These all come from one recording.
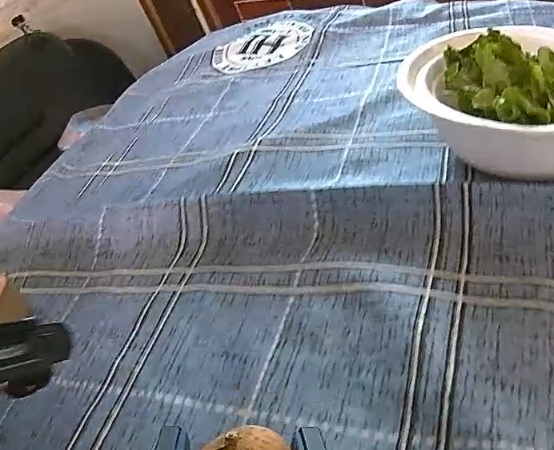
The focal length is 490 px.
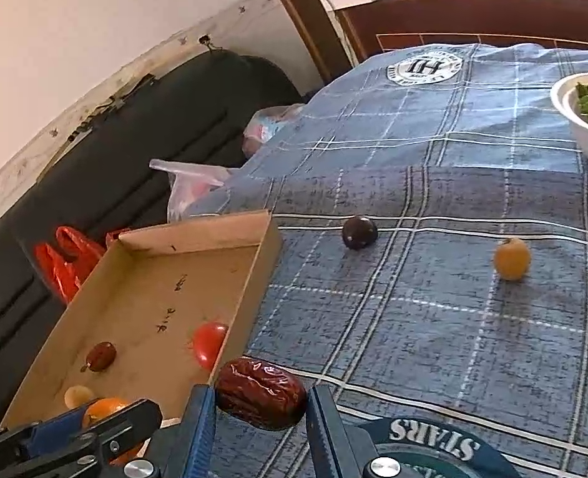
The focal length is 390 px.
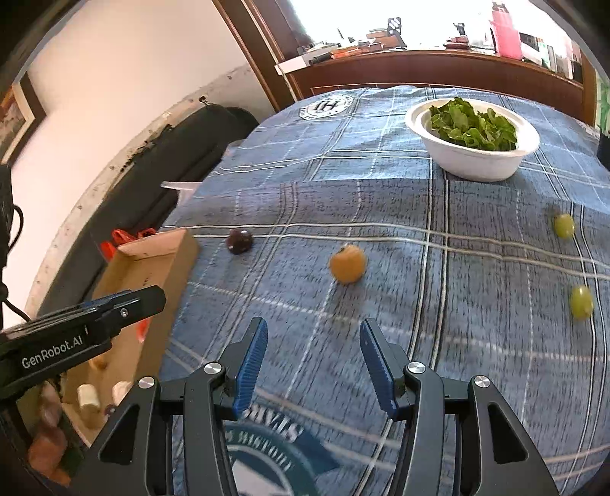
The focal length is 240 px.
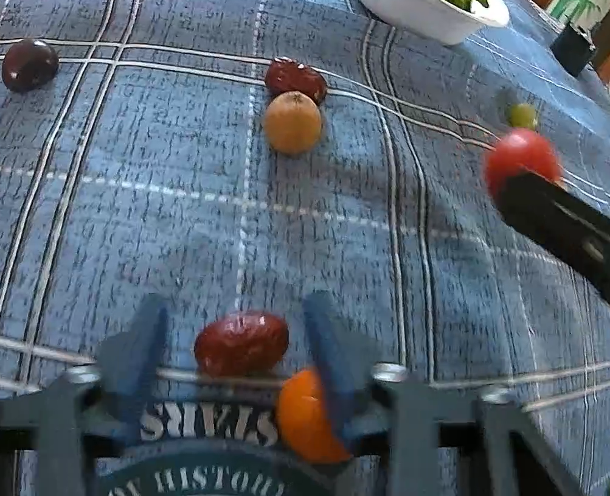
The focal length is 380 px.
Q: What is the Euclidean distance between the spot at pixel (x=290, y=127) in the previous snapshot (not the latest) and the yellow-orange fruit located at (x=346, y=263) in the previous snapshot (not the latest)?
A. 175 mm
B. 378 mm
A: B
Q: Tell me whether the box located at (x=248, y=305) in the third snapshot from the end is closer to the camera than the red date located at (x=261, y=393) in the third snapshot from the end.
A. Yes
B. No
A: B
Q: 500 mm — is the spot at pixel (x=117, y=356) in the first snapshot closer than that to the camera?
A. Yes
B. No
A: A
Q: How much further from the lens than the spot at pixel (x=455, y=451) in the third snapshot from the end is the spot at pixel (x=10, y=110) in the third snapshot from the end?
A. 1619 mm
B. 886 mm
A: B
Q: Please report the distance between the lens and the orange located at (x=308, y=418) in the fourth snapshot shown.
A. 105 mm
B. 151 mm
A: A
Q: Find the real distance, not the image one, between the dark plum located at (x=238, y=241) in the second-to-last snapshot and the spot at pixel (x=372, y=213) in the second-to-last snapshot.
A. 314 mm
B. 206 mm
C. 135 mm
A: C
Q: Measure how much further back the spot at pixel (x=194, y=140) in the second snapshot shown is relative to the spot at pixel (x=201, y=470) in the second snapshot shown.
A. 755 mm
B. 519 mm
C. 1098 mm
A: C
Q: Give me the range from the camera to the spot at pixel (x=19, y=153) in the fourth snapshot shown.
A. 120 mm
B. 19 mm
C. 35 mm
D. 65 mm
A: A
